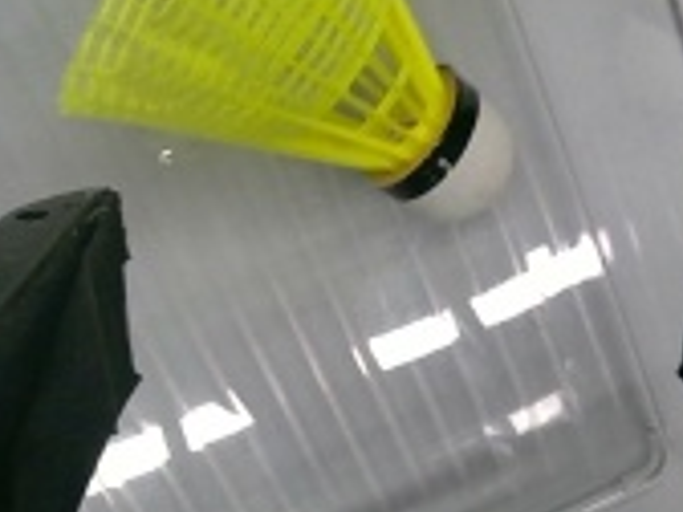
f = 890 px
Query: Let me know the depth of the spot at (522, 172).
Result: Approx. 200 mm
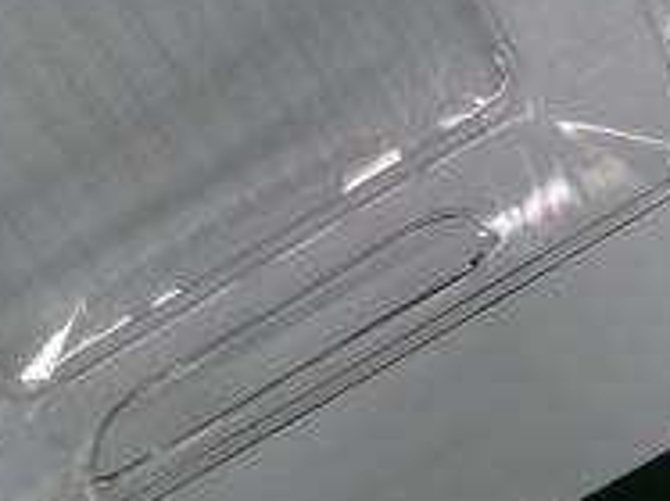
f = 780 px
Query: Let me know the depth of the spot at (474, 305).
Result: Approx. 209 mm
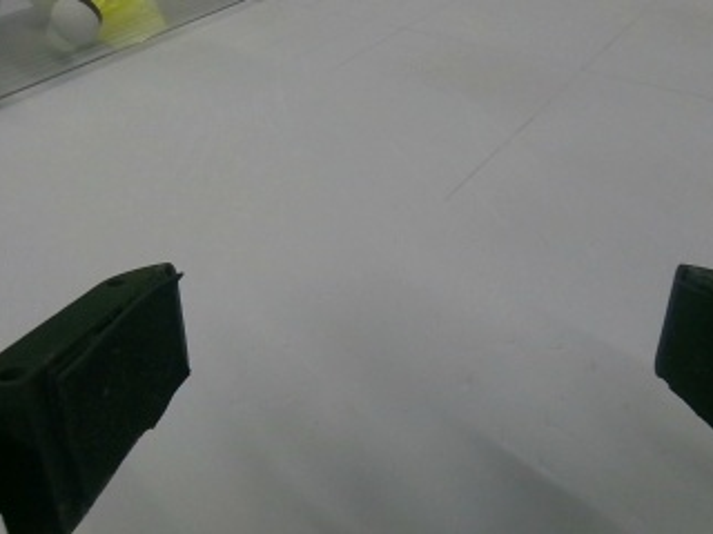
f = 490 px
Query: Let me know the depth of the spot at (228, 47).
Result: Approx. 313 mm
